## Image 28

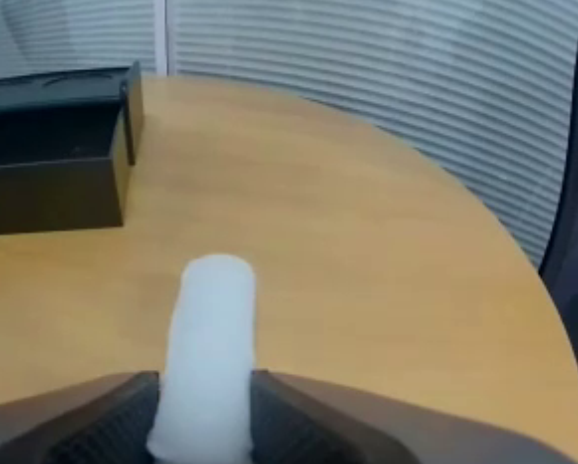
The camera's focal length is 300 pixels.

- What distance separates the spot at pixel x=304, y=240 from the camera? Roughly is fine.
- The picture puts the spot at pixel x=304, y=240 at a depth of 23 centimeters.
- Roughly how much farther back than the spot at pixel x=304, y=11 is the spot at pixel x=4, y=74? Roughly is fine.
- Relative to the camera, the spot at pixel x=4, y=74 is deeper than the spot at pixel x=304, y=11 by 23 centimeters.
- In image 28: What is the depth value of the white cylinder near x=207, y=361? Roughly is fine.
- From where the picture was taken, the white cylinder near x=207, y=361 is about 10 centimeters away.
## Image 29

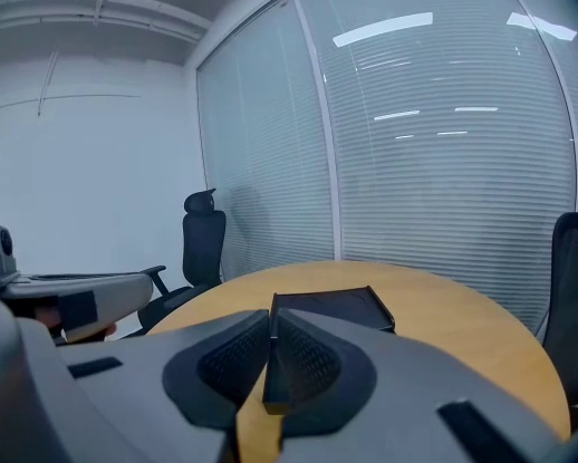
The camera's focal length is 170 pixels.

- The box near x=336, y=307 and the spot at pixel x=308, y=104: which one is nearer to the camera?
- Between the box near x=336, y=307 and the spot at pixel x=308, y=104, the lens is nearest to the box near x=336, y=307.
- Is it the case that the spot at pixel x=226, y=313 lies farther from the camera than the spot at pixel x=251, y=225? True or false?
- false
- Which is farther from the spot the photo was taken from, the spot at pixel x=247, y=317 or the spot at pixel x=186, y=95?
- Of the spot at pixel x=247, y=317 and the spot at pixel x=186, y=95, the more distant from the viewpoint is the spot at pixel x=186, y=95.
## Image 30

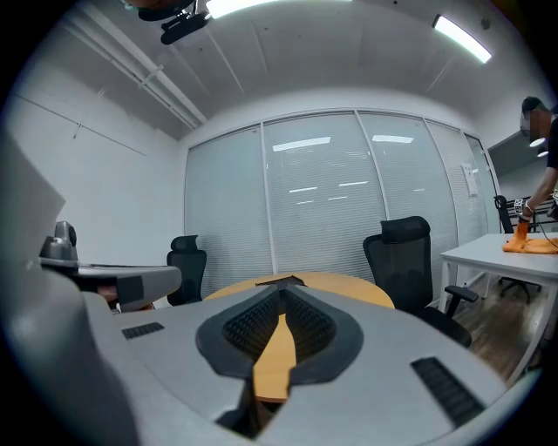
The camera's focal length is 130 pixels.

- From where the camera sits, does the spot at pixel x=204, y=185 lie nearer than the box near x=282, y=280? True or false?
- false
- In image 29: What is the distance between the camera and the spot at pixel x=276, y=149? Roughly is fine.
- The z-distance from the camera to the spot at pixel x=276, y=149 is 85 centimeters.
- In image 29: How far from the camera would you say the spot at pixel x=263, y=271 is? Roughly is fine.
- The spot at pixel x=263, y=271 is at a depth of 72 centimeters.
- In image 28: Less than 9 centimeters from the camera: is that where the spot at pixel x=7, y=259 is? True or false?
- false
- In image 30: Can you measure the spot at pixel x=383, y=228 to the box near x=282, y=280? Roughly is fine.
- The spot at pixel x=383, y=228 and the box near x=282, y=280 are 68 centimeters apart.
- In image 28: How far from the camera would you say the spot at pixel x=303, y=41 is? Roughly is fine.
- Seen from the camera, the spot at pixel x=303, y=41 lies at a depth of 56 centimeters.
